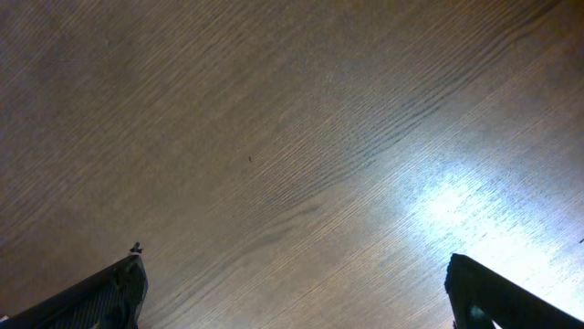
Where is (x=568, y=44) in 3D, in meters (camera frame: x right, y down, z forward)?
(0.270, -0.115, 0.285)

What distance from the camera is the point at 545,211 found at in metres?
0.324

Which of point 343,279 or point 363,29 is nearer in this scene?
point 363,29

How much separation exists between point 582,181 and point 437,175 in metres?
0.164

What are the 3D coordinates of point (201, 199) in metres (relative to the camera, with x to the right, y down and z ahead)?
(-0.089, 0.036, 0.298)

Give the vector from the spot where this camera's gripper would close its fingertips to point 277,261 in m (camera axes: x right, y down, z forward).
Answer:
(-0.012, 0.071, 0.223)

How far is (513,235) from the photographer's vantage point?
328 millimetres

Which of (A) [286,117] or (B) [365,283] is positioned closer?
(A) [286,117]

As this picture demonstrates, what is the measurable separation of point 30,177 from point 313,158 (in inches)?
10.79

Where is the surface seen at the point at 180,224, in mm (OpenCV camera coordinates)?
(-112, 62, 302)

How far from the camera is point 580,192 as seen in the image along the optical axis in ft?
1.054

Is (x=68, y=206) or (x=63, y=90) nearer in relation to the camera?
(x=63, y=90)

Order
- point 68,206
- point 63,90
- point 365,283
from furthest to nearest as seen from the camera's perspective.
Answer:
point 365,283 > point 68,206 > point 63,90

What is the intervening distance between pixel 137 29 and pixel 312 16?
15.6 centimetres

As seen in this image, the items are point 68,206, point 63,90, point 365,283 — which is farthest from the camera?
point 365,283

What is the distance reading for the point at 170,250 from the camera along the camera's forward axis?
30.8 cm

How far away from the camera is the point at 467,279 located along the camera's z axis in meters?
0.083

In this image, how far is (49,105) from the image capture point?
0.881 feet

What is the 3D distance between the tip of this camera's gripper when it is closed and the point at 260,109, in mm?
207

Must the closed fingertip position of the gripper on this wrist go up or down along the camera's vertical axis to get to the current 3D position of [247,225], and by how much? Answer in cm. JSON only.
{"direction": "down", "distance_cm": 2.9}

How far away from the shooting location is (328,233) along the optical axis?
31.4cm

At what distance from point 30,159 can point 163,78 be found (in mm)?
151

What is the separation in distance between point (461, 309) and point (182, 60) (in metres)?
0.270

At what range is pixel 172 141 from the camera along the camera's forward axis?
283 millimetres

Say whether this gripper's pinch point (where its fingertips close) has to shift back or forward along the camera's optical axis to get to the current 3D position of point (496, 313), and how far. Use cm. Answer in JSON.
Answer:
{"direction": "back", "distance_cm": 2.3}

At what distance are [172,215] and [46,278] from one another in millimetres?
151

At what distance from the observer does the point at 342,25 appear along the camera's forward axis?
269 mm
